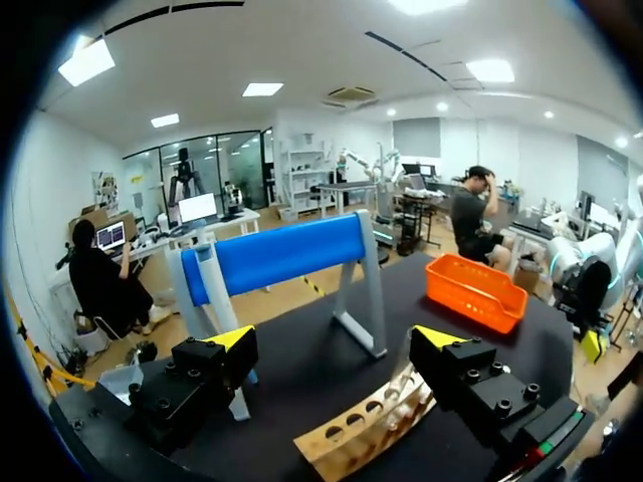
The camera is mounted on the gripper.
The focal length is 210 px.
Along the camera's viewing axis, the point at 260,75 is two hundred twenty-one centimetres out.
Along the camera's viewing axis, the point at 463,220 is one hundred fifty-three centimetres out.
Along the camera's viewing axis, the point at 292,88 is two hundred ninety-three centimetres out.
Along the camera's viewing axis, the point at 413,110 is four hundred six centimetres out.
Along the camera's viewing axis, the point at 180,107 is two hundred forty-nine centimetres out.
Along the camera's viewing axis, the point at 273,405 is twenty-eight centimetres out.
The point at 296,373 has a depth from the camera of thirty-five centimetres.
